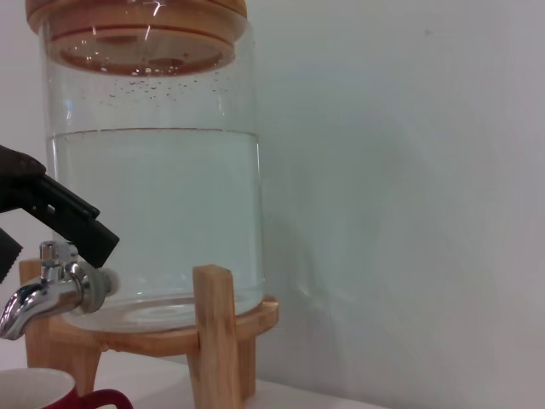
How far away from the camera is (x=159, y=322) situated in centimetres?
32.7

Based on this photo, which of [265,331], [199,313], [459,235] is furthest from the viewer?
[459,235]

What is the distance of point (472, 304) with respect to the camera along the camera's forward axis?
40.6 cm

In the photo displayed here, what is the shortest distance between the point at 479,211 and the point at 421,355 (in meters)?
0.130

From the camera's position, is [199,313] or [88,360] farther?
[88,360]

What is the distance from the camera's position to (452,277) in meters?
0.412

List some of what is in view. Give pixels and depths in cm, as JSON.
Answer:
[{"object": "faucet", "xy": [51, 290], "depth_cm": 30.4}]

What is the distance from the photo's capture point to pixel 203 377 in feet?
1.036

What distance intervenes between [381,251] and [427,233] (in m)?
0.044

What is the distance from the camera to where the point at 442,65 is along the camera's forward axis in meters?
0.399

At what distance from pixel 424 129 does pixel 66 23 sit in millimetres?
267

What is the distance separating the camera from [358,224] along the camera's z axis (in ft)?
1.482

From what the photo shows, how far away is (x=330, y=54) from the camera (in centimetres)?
44.9

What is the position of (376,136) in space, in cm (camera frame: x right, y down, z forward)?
(8.3, -5.9, 43.4)

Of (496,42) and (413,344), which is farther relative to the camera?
(413,344)

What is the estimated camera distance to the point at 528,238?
379mm

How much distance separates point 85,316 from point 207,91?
6.53 inches

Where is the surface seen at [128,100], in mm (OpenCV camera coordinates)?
(-92, -65, 319)
